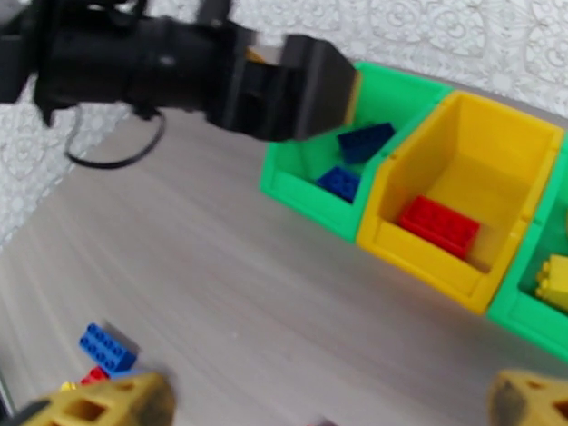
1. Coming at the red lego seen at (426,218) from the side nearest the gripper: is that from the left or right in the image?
left
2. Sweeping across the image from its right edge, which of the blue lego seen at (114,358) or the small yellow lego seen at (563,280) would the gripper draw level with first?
the small yellow lego
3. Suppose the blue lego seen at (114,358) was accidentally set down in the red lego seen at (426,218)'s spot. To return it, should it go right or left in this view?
left
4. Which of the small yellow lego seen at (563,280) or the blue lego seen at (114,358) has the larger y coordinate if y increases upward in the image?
the small yellow lego
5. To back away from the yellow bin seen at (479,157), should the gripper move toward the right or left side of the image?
left
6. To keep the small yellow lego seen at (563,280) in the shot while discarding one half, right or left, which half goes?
left
